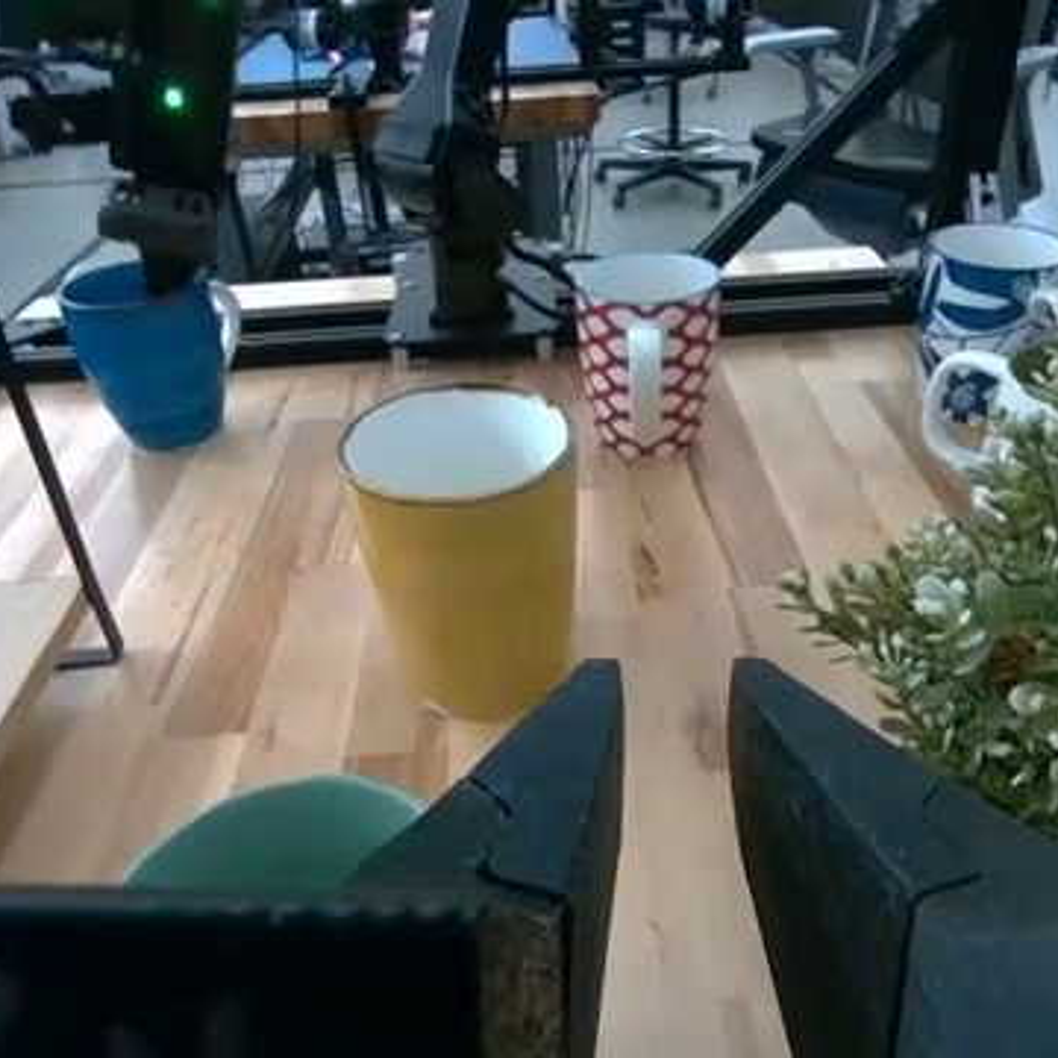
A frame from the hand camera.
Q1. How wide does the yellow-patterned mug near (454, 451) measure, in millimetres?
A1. 83 millimetres

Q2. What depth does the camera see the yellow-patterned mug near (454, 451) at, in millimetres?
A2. 384 millimetres

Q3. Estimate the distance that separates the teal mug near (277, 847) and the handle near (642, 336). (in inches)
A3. 13.1 inches

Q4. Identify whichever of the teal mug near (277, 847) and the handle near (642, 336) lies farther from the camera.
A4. the handle

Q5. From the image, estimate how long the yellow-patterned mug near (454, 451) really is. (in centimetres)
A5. 14.0 centimetres

